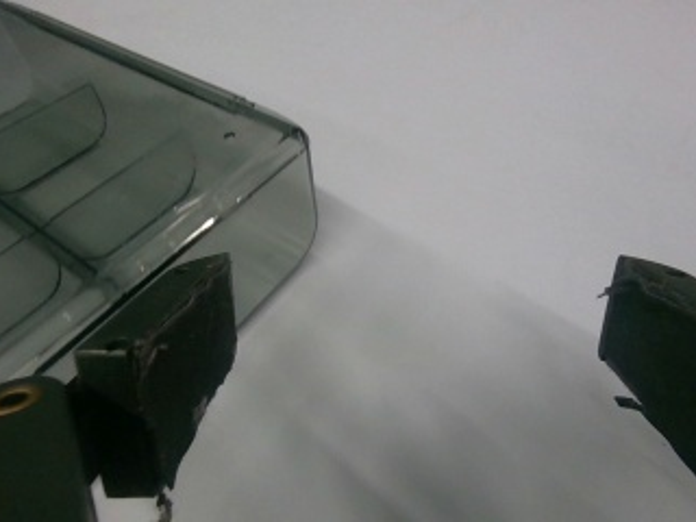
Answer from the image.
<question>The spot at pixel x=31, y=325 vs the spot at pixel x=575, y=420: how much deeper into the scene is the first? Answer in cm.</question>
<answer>About 2.9 centimetres</answer>
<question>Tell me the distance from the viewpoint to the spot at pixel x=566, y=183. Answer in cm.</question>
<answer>About 18.5 centimetres</answer>
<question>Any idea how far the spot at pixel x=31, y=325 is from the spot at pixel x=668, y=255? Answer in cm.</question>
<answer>About 21.4 centimetres</answer>
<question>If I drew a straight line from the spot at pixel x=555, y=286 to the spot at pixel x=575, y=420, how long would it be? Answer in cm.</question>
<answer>About 4.6 centimetres</answer>
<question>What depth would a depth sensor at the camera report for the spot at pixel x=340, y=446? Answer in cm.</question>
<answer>About 12.7 centimetres</answer>
